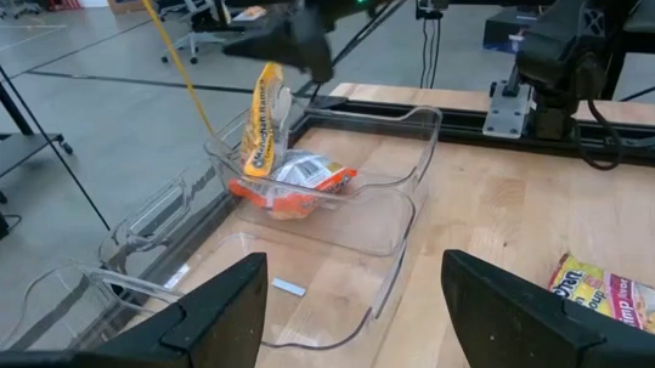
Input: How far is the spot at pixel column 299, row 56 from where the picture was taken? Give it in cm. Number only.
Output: 33
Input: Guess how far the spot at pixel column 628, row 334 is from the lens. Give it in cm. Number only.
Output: 6
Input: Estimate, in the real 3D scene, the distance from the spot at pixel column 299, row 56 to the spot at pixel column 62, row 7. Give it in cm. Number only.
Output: 764
